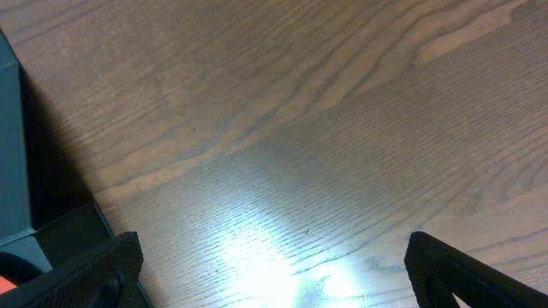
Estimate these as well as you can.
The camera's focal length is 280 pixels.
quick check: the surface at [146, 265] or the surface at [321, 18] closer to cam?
the surface at [321, 18]

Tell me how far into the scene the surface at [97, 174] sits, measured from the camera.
~12.3 inches

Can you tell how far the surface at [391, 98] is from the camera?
~11.4 inches

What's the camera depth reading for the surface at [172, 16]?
~11.0 inches

